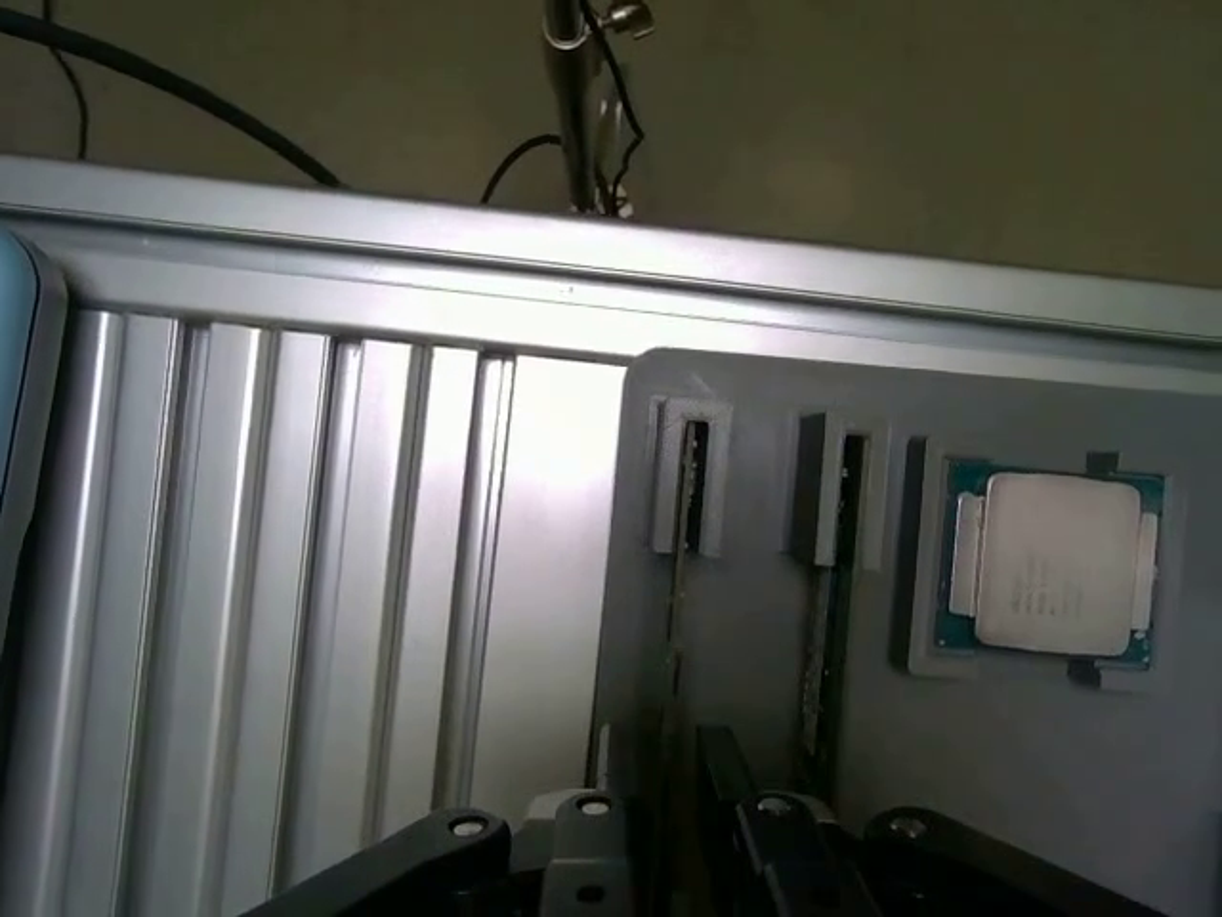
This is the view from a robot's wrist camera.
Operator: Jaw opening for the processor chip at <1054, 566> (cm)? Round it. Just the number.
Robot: 5
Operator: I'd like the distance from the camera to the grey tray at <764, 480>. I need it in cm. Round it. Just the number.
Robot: 19
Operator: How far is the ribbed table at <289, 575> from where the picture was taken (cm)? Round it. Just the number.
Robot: 20
